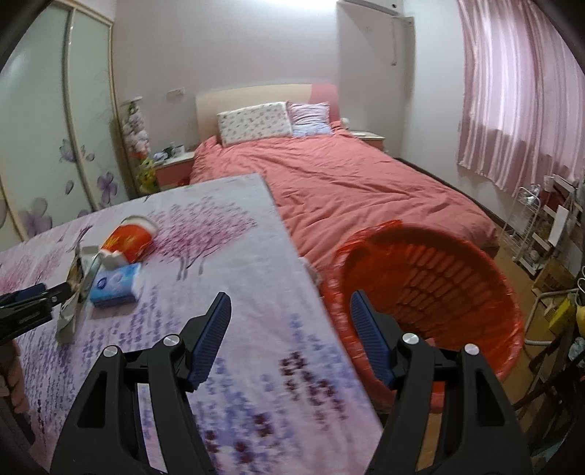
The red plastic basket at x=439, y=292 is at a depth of 332 mm.
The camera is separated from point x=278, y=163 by 1364 mm.
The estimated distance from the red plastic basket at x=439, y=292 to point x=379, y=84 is 2770 mm.
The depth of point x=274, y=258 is 262 mm.
